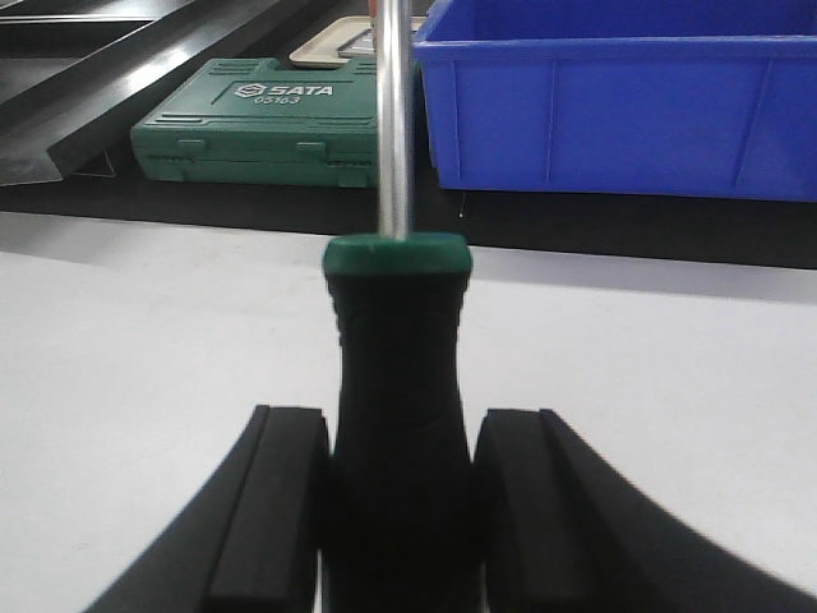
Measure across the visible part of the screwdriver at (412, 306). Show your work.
Real size ≈ 2.0 cm
Endpoints: (333, 306), (461, 306)
Size in the image = 461 − 333 = 128 px
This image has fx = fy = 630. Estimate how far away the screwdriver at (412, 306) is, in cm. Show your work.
Distance = focal length × real size ÷ size in the image = 630 × 2.0 ÷ 128 = 9.8 cm
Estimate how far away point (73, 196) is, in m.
0.861
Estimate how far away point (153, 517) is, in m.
0.476
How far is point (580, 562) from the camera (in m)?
0.078
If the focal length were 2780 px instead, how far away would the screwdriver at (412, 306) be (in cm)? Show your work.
Distance = focal length × real size ÷ size in the image = 2780 × 2.0 ÷ 128 = 43.4 cm
